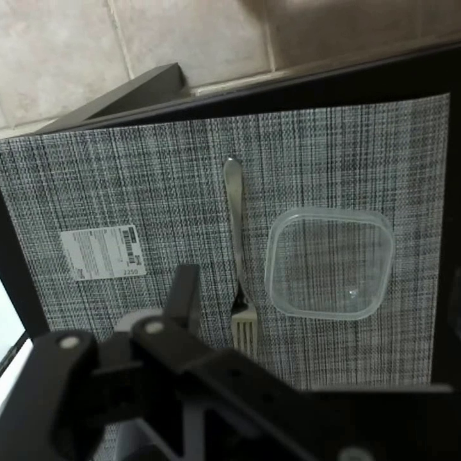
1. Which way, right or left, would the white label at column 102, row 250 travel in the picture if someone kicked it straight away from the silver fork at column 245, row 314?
left
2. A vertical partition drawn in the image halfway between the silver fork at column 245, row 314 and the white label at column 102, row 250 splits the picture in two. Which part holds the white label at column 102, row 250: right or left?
left
